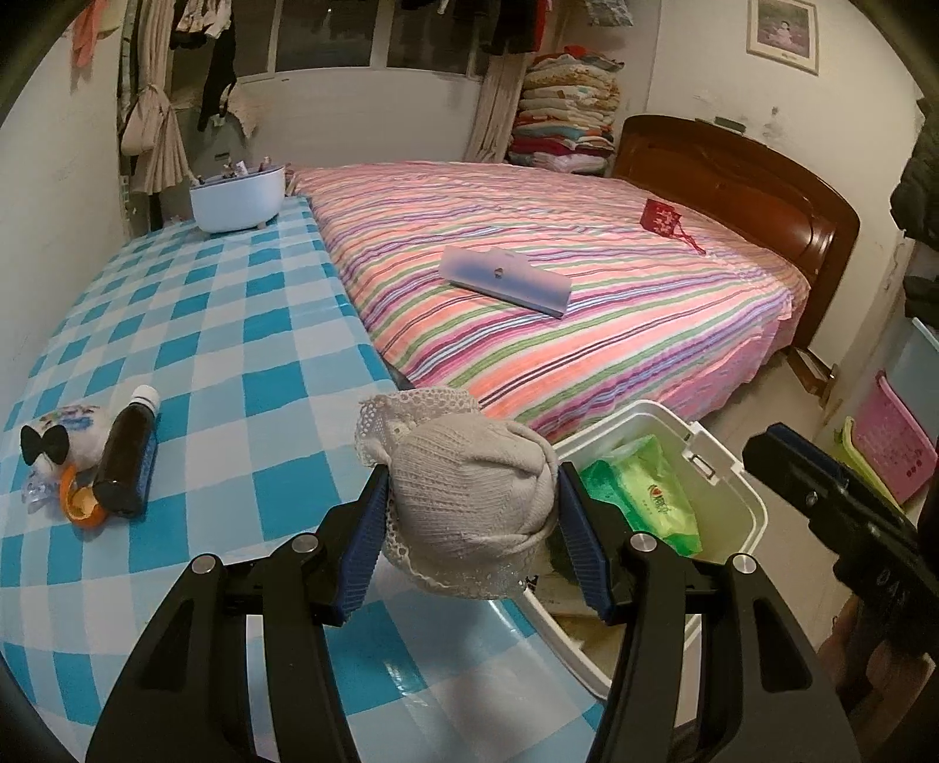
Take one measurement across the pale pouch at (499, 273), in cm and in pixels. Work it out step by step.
True span ≈ 15.1 cm
Opposite edges: (442, 255), (569, 296)
Apparent span = √((569 - 442)² + (296 - 255)²) = 133 px
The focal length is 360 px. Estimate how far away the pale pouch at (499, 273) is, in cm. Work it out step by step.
Distance from the camera = focal length × true span / apparent span = 360 × 15.1 / 133 = 40.9 cm
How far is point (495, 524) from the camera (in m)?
0.100
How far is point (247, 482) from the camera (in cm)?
20.6
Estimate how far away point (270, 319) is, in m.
0.353
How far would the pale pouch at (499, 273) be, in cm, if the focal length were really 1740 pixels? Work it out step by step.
Distance from the camera = focal length × true span / apparent span = 1740 × 15.1 / 133 = 197.5 cm
